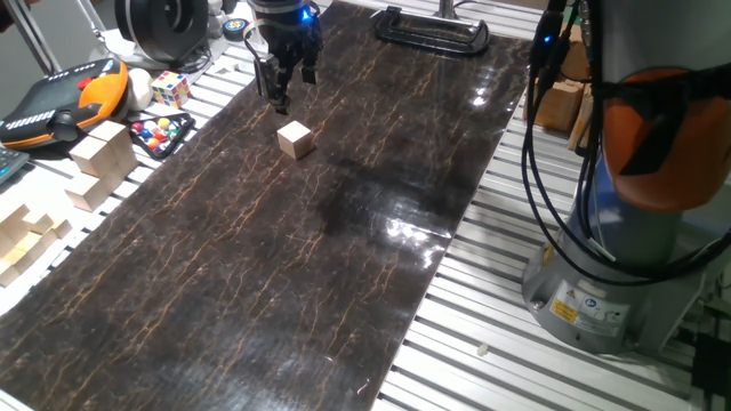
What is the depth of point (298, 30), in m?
0.720
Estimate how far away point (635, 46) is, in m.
0.459
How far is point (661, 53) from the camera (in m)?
0.448
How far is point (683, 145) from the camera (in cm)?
46.3
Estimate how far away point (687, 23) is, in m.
0.432
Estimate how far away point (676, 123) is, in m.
0.460
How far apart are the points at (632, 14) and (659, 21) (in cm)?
2.3
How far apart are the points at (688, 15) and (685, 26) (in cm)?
0.9
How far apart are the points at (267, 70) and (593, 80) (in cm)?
42.0
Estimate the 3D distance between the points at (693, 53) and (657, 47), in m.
0.028
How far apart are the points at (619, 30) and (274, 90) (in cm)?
45.7
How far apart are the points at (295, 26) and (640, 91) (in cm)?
44.2
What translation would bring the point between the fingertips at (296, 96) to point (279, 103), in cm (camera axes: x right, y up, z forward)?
-1.9, -2.1, -5.2
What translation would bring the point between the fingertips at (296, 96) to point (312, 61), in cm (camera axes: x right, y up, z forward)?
2.6, 5.5, -0.5
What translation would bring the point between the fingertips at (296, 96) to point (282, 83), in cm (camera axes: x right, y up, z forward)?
-1.1, 0.4, -7.0
